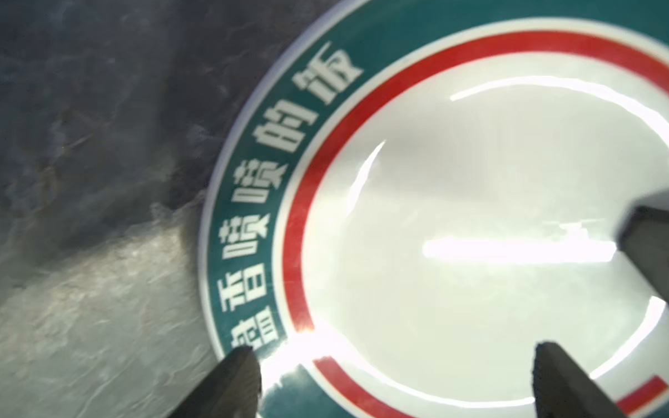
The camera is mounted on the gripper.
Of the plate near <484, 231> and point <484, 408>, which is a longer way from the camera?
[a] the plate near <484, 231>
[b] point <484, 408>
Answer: b
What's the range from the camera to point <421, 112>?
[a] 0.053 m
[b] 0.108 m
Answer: b
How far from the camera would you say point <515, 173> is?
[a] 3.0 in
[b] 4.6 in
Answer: b
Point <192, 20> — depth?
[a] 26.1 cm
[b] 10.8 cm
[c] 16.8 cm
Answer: b
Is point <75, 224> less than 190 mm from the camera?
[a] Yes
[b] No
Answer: a
